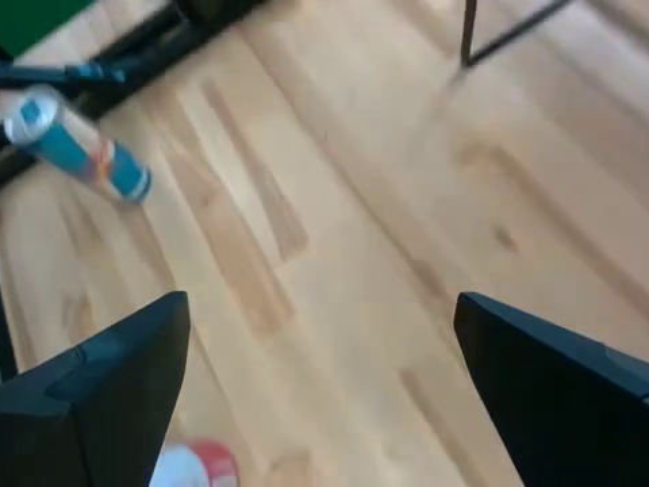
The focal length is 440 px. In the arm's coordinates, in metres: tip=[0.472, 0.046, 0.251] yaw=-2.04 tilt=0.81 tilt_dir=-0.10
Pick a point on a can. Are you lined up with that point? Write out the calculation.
Can: at (49, 130)
Spot straight below the gripper: (424, 385)
Offset right in the image: about -0.255 m
Offset up in the image: about 0.186 m
Image right, in the arm's axes = (cos(yaw), sin(yaw)) = (cos(-2.04), sin(-2.04)) = (-0.452, -0.892)
Image up, in the arm's axes = (-sin(yaw), cos(yaw)) = (0.892, -0.452)
Move = offset right * image right + offset up * image up = -0.255 * (-0.452, -0.892) + 0.186 * (0.892, -0.452) = (0.281, 0.143) m
New position = tip + move = (0.472, 0.046) + (0.281, 0.143) = (0.753, 0.189) m
Length of the move = sqrt(0.281^2 + 0.143^2) = 0.315 m
Lined up (within 0.02 m)? 0.315 >= 0.02, so no
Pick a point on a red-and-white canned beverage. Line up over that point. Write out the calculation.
Red-and-white canned beverage: at (196, 464)
Spot straight below the gripper: (424, 385)
Offset right in the image: about -0.147 m
Offset up in the image: about -0.053 m
Image right, in the arm's axes = (cos(yaw), sin(yaw)) = (cos(-2.04), sin(-2.04)) = (-0.452, -0.892)
Image up, in the arm's axes = (-sin(yaw), cos(yaw)) = (0.892, -0.452)
Move = offset right * image right + offset up * image up = -0.147 * (-0.452, -0.892) + (-0.053) * (0.892, -0.452) = (0.019, 0.155) m
New position = tip + move = (0.472, 0.046) + (0.019, 0.155) = (0.491, 0.201) m
Length of the move = sqrt(0.019^2 + 0.155^2) = 0.156 m
Lined up to begin with (within 0.02 m)? 0.156 >= 0.02, so no
